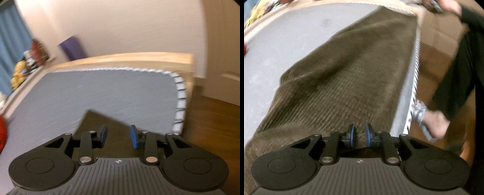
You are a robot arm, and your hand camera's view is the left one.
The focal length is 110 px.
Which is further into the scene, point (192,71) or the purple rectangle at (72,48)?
the purple rectangle at (72,48)
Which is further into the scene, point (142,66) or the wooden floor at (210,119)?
the wooden floor at (210,119)
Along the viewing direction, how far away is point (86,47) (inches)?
49.9in
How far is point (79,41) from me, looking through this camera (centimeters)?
122.4cm
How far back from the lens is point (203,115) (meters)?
0.675m
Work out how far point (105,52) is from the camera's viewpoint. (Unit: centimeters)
118.3cm
